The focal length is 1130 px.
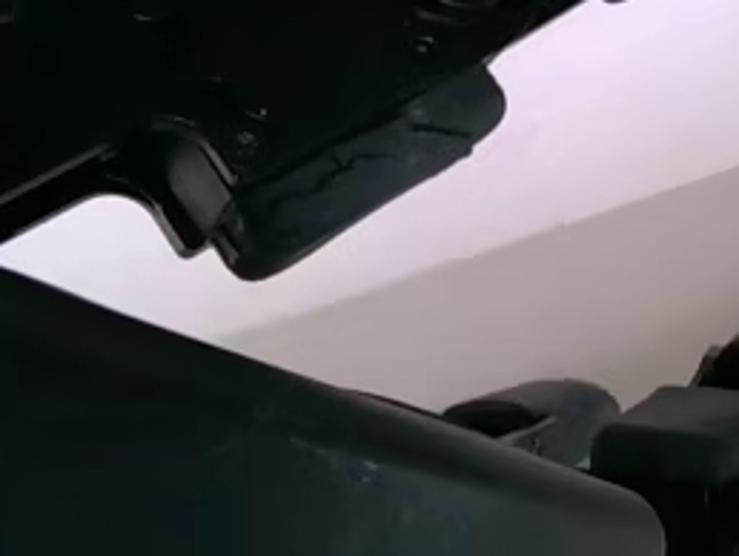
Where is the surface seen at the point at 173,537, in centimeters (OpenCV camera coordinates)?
(-1.0, 1.4, 6.4)

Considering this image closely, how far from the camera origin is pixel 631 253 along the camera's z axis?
29.94 inches

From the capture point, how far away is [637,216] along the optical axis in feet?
2.495

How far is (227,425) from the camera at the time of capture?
0.217 feet

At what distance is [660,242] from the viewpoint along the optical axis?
76.5cm

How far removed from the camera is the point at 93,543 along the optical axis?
0.062 meters

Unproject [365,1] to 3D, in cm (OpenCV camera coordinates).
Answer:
(0.0, -2.1, 8.7)

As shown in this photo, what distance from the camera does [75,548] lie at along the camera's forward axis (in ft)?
0.201

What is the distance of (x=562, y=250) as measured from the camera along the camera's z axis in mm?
751

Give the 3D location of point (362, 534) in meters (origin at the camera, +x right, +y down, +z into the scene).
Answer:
(0.000, 0.016, 0.072)

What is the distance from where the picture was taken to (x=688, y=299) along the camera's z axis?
0.770 meters

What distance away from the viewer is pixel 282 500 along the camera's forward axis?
6.8 centimetres
